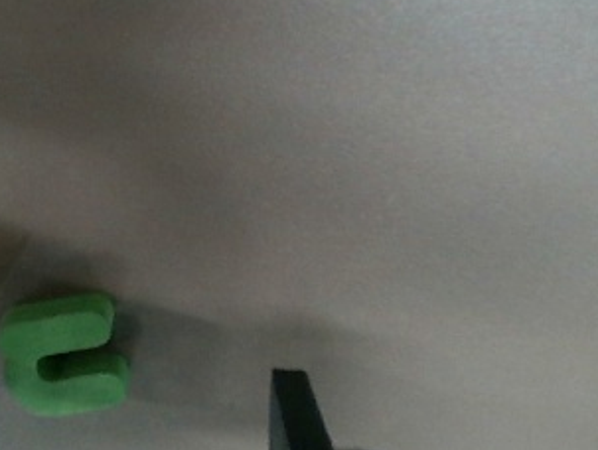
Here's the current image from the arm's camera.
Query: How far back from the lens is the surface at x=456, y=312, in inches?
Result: 6.9 in
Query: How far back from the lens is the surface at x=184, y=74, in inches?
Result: 5.8 in
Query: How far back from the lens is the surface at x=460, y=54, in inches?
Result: 6.0 in
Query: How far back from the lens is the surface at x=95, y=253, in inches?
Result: 6.2 in
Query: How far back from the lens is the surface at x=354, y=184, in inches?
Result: 6.3 in
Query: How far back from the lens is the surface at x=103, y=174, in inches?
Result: 6.0 in
